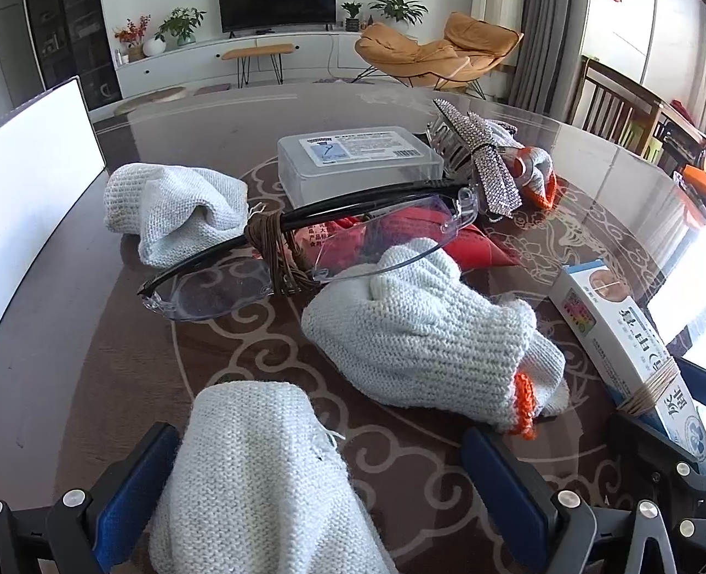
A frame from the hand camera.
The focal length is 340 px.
quick q: the point at (x=401, y=469) under 4.2cm from the cam?
Answer: no
how much further back is the point at (x=496, y=68) compared to the point at (x=61, y=176)
A rough figure will do.
Answer: approx. 187cm
does the point at (x=72, y=211) sit closer to the lens than the point at (x=306, y=253) does
Answer: no
closest to cam between the point at (x=404, y=440) and the point at (x=212, y=78)?
Answer: the point at (x=404, y=440)
Can you measure the point at (x=72, y=211) to the point at (x=61, y=176)? A rough figure will do.
Answer: approx. 3cm
